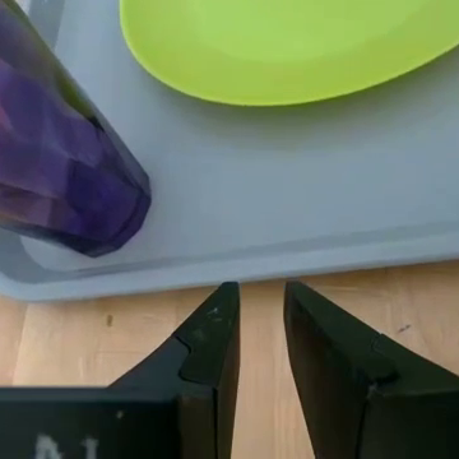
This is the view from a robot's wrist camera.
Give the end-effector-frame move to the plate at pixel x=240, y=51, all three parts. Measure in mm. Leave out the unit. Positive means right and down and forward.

-2, -73, 164

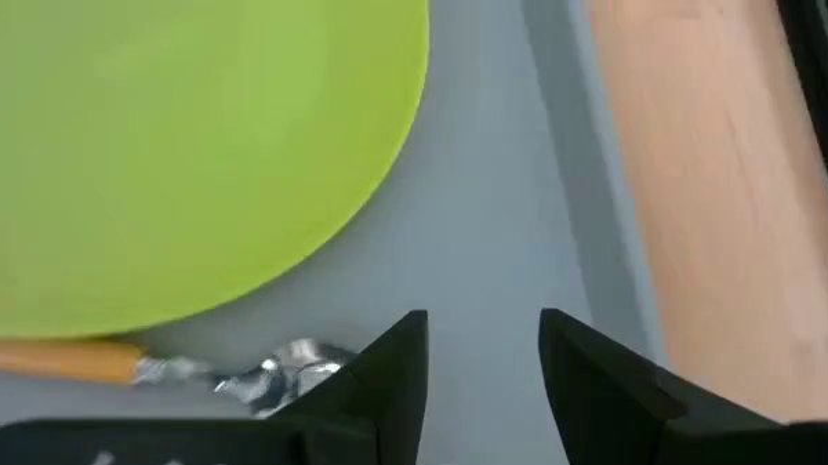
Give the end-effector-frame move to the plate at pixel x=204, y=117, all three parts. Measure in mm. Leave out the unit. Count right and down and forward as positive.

-99, -44, 79

